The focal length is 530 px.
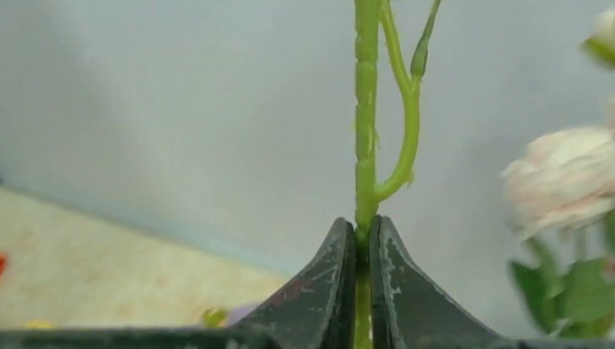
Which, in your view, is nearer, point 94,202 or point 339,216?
point 339,216

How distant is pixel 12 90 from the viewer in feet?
2.462

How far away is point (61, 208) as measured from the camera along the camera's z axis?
817mm

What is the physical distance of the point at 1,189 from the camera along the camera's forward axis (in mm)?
851

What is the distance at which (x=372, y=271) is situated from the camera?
0.107 meters

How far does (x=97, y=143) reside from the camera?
739 millimetres

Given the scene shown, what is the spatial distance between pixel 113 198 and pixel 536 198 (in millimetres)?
666

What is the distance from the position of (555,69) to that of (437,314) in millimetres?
418

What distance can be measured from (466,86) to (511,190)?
0.245 metres

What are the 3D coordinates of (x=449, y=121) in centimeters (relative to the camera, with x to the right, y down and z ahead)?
(13.9, -5.1, 50.4)

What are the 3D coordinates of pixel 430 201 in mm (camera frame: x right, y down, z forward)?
(134, 29, 564)

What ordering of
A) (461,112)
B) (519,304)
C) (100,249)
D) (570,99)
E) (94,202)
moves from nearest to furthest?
(570,99)
(461,112)
(519,304)
(100,249)
(94,202)

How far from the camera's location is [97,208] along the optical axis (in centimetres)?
81.3

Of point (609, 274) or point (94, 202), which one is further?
point (94, 202)

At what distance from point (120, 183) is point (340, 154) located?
1.128 feet

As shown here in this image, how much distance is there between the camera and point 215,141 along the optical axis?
64.9 cm

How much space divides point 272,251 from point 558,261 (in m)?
0.485

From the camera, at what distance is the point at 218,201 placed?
70.3 cm

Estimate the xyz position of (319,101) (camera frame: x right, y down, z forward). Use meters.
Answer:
(0.014, -0.077, 0.556)

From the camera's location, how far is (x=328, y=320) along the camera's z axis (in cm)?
8.0

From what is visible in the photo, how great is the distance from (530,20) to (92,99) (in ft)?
1.749

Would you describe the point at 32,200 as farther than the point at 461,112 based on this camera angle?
Yes

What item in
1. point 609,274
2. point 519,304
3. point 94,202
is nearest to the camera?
point 609,274
